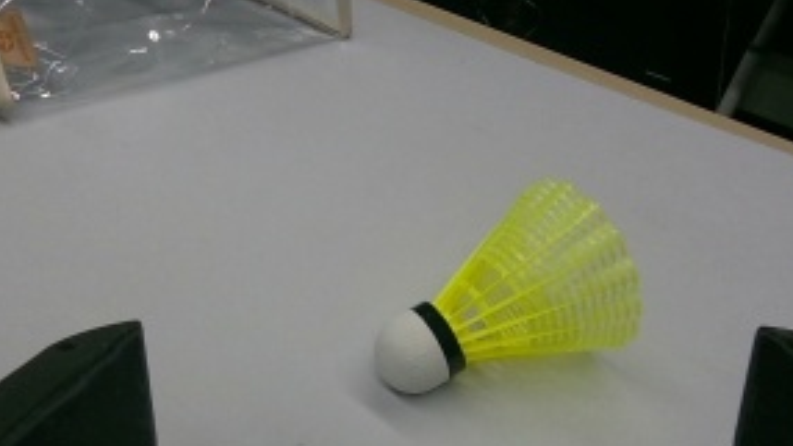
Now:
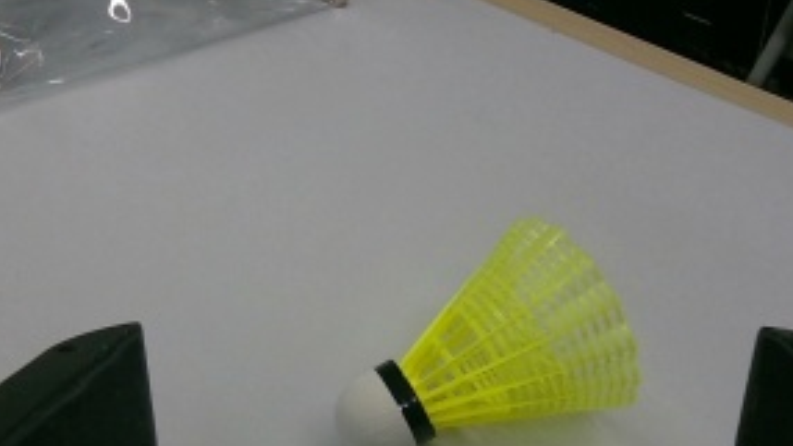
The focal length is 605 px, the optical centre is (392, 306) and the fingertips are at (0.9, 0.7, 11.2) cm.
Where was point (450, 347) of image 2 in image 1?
[477, 286]
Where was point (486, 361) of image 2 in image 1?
[509, 295]
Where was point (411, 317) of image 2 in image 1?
[431, 282]
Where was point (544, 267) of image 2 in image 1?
[556, 214]
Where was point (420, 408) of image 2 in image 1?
[453, 338]
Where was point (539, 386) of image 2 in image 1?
[555, 316]
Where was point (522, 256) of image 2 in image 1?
[536, 208]
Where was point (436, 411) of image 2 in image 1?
[467, 342]
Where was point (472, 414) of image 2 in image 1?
[497, 345]
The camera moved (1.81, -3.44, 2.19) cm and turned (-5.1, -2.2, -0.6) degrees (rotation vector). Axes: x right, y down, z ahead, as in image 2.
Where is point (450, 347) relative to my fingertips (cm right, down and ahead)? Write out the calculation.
Same point in image 1: (477, 286)
Lens distortion: small
Corrected for the turn = (477, 286) rotated by (5.1, 2.2, 0.6) degrees = (502, 233)
Parallax in y = 233 − 347 = -114 px
Pixels from centre = 233 − 306 = -73 px
Depth = (focal length × move down − pixels from centre × move ahead) / parallax = (605 × (-3.44) − (-73) × 2.19) / (-114) = (-2081.2 − (-159.87)) / (-114) = -1921.33 / (-114) = 16.9 cm
Right of the camera = (x − centre x) × depth / focal length = (450 − 392) × 16.9 / 605 = 1.6 cm
Down from the camera = (y − centre y) × depth / focal length = (347 − 306) × 16.9 / 605 = 1.1 cm
From the fingertips = (right, down, depth) − fingertips = (1.6, 1.1, 16.9) − (0.9, 0.7, 11.2) = (0.7, 0.4, 5.7) cm
Between the fingers? no
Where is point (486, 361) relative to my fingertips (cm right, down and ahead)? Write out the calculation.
Same point in image 1: (509, 295)
Lens distortion: small
Corrected for the turn = (509, 295) rotated by (5.1, 2.2, 0.6) degrees = (534, 242)
Parallax in y = 242 − 361 = -119 px
Pixels from centre = 242 − 306 = -64 px
Depth = (focal length × move down − pixels from centre × move ahead) / parallax = (605 × (-3.44) − (-64) × 2.19) / (-119) = (-2081.2 − (-140.16)) / (-119) = -1941.04 / (-119) = 16.3 cm
Right of the camera = (x − centre x) × depth / focal length = (486 − 392) × 16.3 / 605 = 2.5 cm
Down from the camera = (y − centre y) × depth / focal length = (361 − 306) × 16.3 / 605 = 1.5 cm
From the fingertips = (right, down, depth) − fingertips = (2.5, 1.5, 16.3) − (0.9, 0.7, 11.2) = (1.6, 0.8, 5.1) cm
Between the fingers? no
